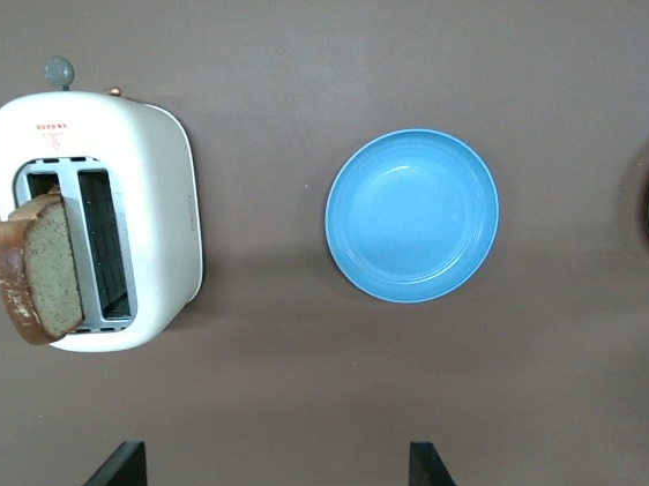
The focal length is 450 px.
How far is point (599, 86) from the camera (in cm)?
49.3
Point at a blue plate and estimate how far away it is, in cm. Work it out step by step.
Location: (412, 204)
Edge pixels: (326, 215), (498, 215)
Size in pixels = 498 − 326 = 172 px
True size ≈ 19.7 cm
Distance from the camera = focal length × true size / size in pixels = 450 × 19.7 / 172 = 51.5 cm
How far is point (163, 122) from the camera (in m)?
0.438
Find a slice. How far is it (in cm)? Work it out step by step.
Location: (32, 251)
Edge pixels: (23, 205), (49, 342)
Size in pixels = √((49 − 23)² + (342 − 205)²) = 139 px
True size ≈ 10.5 cm
Distance from the camera = focal length × true size / size in pixels = 450 × 10.5 / 139 = 34.0 cm
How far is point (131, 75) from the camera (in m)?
0.485
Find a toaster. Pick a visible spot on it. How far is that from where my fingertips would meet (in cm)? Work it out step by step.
Where the fingertips would meet: pixel (279, 451), depth ≈ 16.4 cm
Toaster: pixel (114, 152), depth ≈ 35.6 cm
Ahead = object depth − fingertip depth = 35.6 − 16.4 = 19.2 cm
Right of the fingertips ≈ -14.3 cm
Down from the fingertips ≈ -16.5 cm
Distance = √(ahead² + right² + down²) = √(19.2² + (-14.3)² + (-16.5)²) = 29.1 cm
